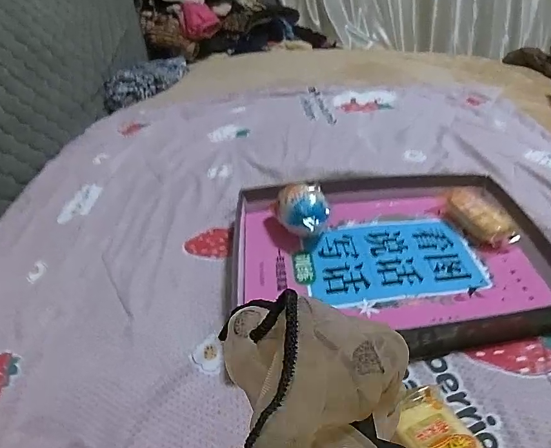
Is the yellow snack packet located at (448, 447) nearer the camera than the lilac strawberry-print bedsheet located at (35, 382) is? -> yep
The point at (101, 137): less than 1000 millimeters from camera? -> yep
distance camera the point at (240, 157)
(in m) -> It's roughly 0.580 meters from the lens.
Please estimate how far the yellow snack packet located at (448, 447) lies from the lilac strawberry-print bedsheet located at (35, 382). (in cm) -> Around 32.1 centimeters, point to point.
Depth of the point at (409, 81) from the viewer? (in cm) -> Somewhere near 100.1 centimeters.
